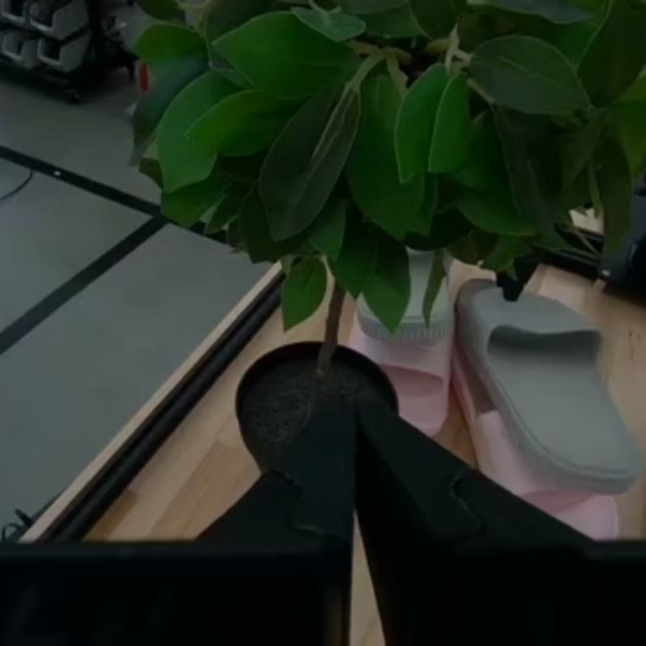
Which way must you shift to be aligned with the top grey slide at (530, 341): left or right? Right
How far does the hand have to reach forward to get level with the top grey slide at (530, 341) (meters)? 0.381 metres
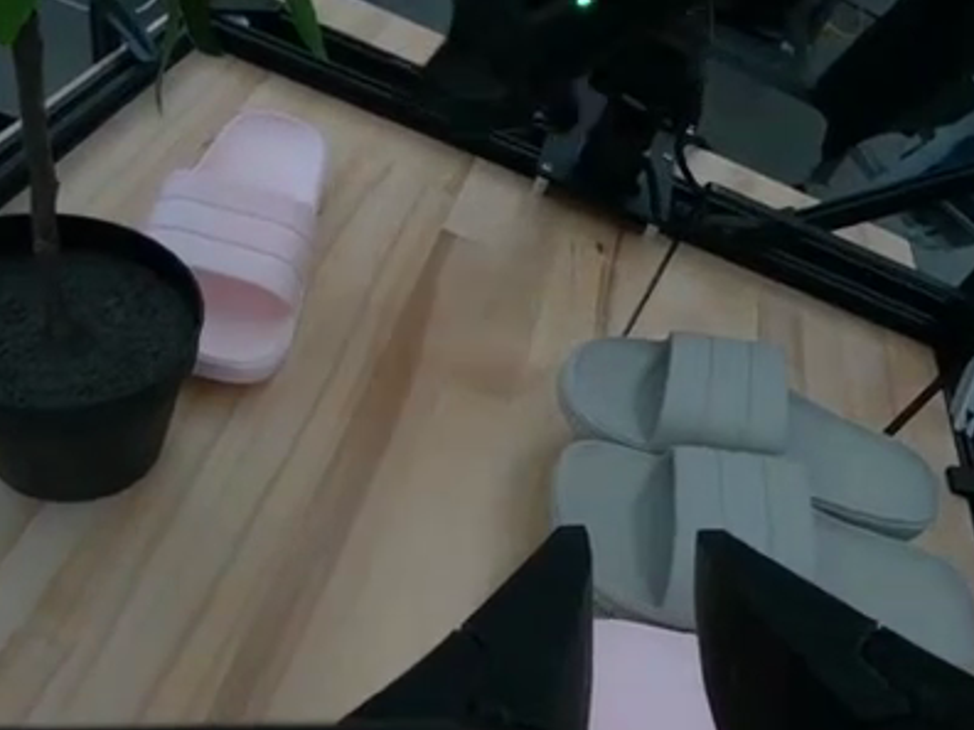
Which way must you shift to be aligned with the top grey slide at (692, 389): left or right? Right
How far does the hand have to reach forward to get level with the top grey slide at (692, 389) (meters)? 0.349 metres
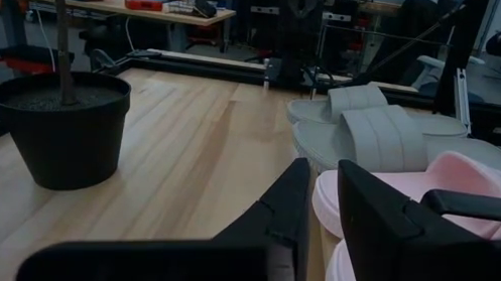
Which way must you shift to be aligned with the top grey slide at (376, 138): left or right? Right
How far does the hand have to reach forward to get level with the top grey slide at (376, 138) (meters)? 0.223 metres
